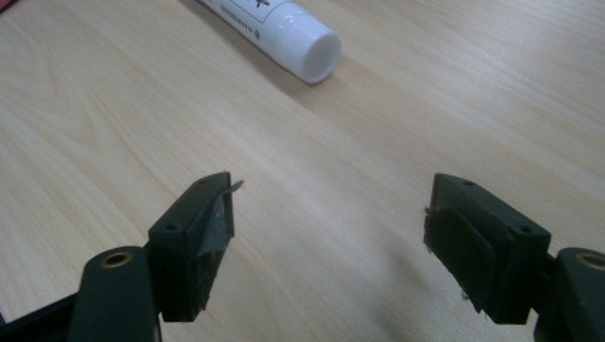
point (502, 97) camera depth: 0.16 m.
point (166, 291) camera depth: 0.07 m.
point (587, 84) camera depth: 0.16 m.
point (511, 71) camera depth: 0.17 m.
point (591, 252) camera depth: 0.06 m.
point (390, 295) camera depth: 0.12 m.
